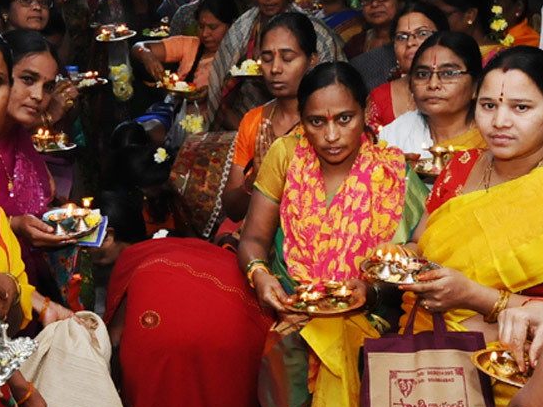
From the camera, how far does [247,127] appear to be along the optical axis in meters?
4.59

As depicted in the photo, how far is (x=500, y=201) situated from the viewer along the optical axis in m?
3.12

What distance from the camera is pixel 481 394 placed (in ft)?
9.50

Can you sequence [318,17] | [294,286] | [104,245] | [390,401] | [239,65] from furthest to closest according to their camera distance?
[318,17] → [239,65] → [104,245] → [294,286] → [390,401]

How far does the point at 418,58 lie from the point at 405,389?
1.62 metres

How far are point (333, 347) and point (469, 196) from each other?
2.08ft

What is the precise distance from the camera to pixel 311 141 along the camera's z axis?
363 centimetres

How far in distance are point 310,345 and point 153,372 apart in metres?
0.60

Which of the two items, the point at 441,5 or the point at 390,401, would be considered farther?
the point at 441,5

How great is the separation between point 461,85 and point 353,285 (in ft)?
3.74

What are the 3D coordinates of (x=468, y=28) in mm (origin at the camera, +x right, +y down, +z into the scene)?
(1187, -1051, 6297)

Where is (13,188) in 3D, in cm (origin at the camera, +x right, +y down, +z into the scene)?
(-107, -6, 412)

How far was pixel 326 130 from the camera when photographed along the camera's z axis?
3566 mm

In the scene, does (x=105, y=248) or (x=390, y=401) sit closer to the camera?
(x=390, y=401)

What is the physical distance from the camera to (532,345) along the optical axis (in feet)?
8.62

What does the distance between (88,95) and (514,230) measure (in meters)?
4.46

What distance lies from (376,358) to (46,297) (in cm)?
147

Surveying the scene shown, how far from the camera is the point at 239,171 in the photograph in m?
4.52

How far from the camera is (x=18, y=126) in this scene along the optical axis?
14.0 feet

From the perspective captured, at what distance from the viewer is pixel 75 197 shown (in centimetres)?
566

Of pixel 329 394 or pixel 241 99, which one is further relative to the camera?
pixel 241 99

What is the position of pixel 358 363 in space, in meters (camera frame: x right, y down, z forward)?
(0.28, 0.52, 3.25)

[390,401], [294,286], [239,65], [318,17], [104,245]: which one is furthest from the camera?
[318,17]
